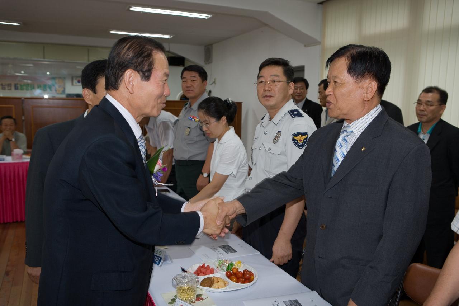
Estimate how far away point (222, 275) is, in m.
1.553
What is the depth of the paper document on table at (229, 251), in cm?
195.3
